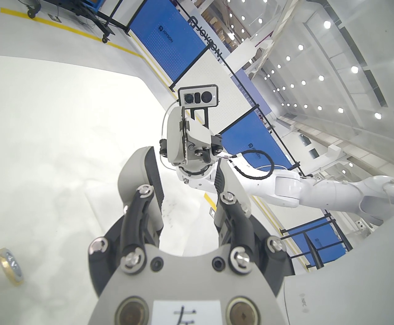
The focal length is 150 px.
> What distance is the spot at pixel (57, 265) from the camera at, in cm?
19.0 centimeters or so.
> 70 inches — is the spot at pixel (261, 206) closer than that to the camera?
No.
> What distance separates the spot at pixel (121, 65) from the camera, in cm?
Depth: 208.6 centimeters.
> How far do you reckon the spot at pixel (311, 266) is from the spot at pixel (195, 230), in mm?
5450 millimeters
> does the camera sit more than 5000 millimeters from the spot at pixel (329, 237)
No.
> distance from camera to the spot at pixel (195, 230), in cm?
Estimated at 46.1 centimeters.
